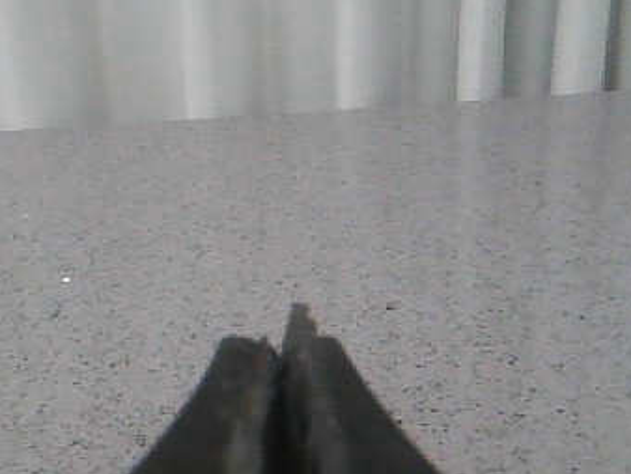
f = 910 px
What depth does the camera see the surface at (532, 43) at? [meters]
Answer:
0.810 m or so.
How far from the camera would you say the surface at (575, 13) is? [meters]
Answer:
Looks like 0.789 m.
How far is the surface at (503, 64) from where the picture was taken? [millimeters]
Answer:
Approximately 810 mm.
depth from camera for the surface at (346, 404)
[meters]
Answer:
About 0.100 m.
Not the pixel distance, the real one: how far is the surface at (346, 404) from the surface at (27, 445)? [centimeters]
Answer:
Close to 33.2 cm.
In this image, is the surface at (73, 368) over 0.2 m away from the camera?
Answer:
yes
